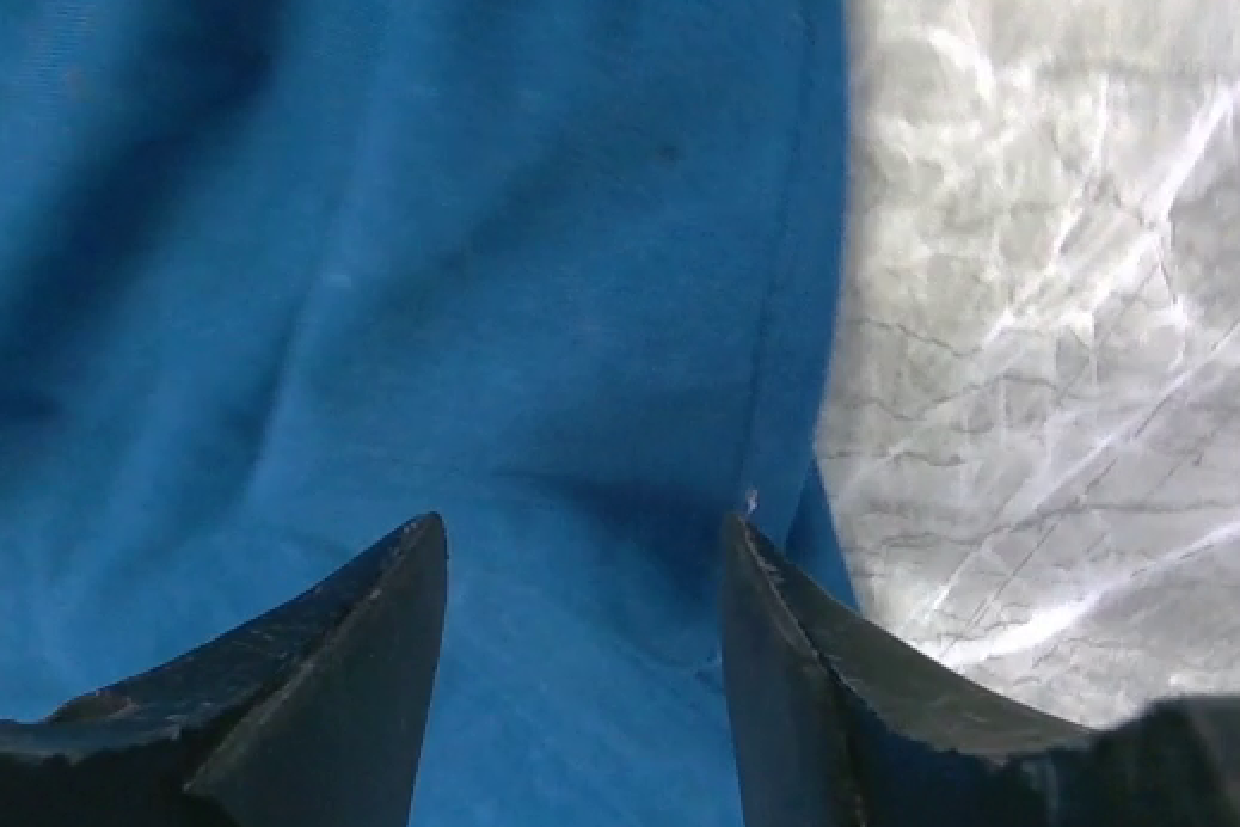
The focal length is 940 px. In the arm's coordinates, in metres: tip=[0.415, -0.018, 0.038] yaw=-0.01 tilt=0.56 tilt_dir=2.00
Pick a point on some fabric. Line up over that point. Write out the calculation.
Fabric: pixel (340, 194)
Going straight down, the gripper lands at: (612, 485)
Offset right in the image ≈ -0.049 m
Offset up in the image ≈ 0.050 m
Image right, in the arm's axes = (cos(yaw), sin(yaw)) = (cos(-0.01), sin(-0.01)) = (1.000, -0.010)
Image up, in the arm's axes = (-sin(yaw), cos(yaw)) = (0.010, 1.000)
Move = offset right · image right + offset up · image up = -0.049 · (1.000, -0.010) + 0.050 · (0.010, 1.000) = (-0.049, 0.050) m
Target = tip + move = (0.415, -0.018) + (-0.049, 0.050) = (0.366, 0.032) m
Length of the move = √((-0.049)² + 0.050²) = 0.070 m
Lined up to begin with (within 0.02 m)? 0.070 ≥ 0.02, so no
